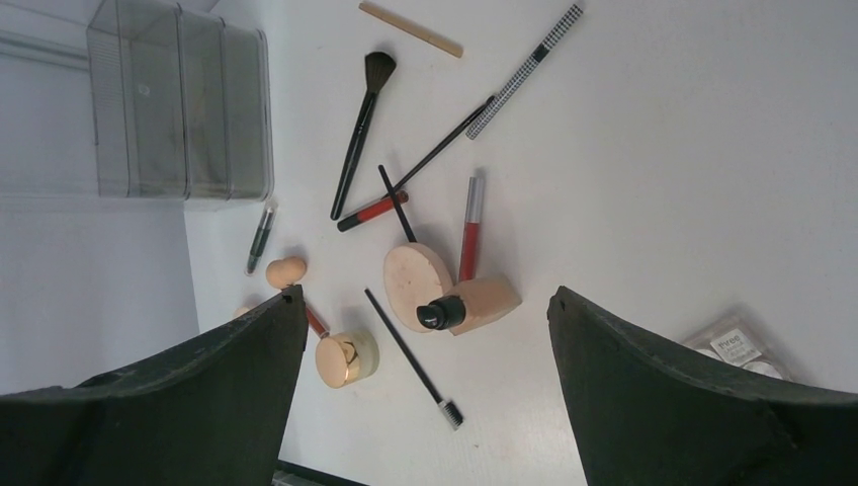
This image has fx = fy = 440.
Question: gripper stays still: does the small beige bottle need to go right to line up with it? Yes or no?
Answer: no

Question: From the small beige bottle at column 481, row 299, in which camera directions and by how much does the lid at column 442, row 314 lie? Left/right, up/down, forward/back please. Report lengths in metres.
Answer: left 0.030 meters; down 0.007 meters; back 0.028 meters

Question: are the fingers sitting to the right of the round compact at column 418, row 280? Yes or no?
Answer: yes

